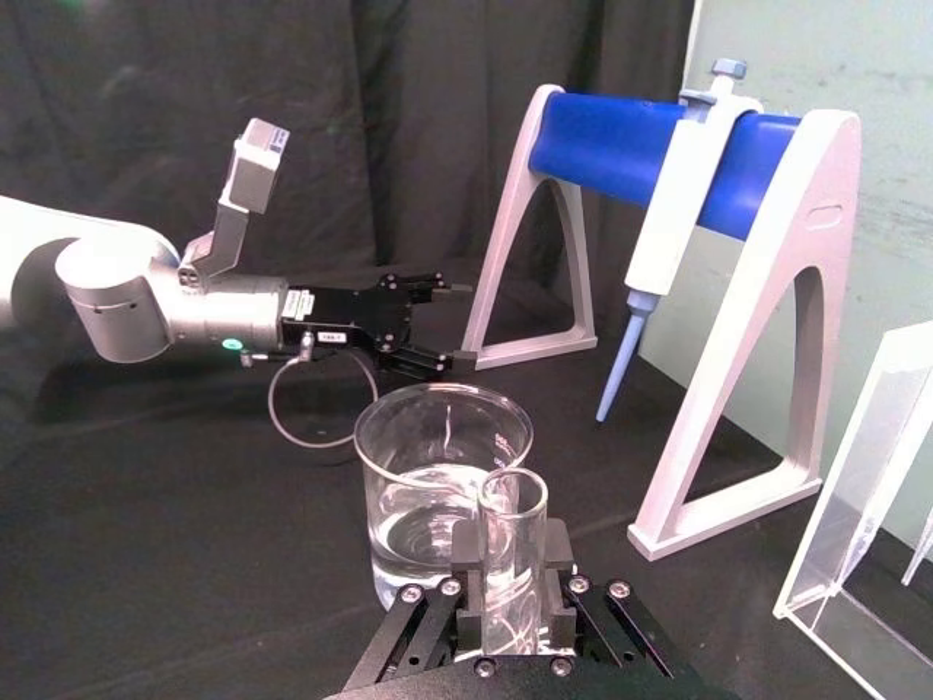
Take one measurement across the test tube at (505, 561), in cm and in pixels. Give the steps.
Real span ≈ 1.4 cm
Opposite edges: (483, 561), (543, 561)
Apparent span = 543 − 483 = 60 px
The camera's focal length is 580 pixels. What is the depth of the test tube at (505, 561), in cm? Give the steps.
Distance = focal length × real span / apparent span = 580 × 1.4 / 60 = 13.5 cm
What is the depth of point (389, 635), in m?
0.120
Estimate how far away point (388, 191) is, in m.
0.867
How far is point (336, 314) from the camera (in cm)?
43.9
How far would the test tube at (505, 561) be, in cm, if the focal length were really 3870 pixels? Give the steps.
Distance = focal length × real span / apparent span = 3870 × 1.4 / 60 = 90.3 cm
